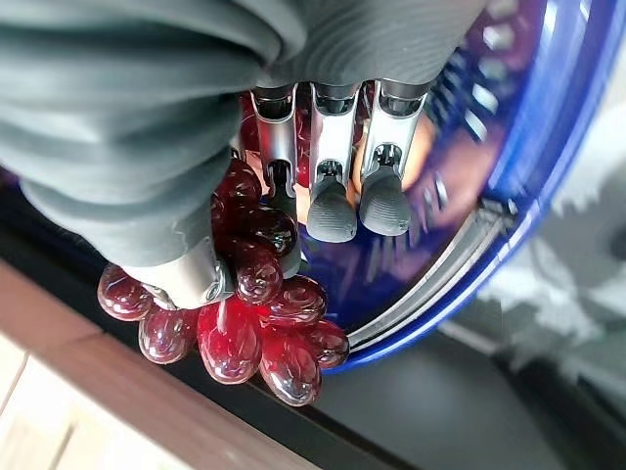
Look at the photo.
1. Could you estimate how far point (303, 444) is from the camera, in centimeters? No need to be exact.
About 21 centimeters.
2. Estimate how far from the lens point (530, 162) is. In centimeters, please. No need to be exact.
About 15 centimeters.
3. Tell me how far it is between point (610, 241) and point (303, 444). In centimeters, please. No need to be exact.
About 55 centimeters.
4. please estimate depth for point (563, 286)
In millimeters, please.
About 530 millimeters.
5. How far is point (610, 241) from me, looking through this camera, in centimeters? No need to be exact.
About 47 centimeters.
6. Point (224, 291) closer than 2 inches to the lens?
Nope.
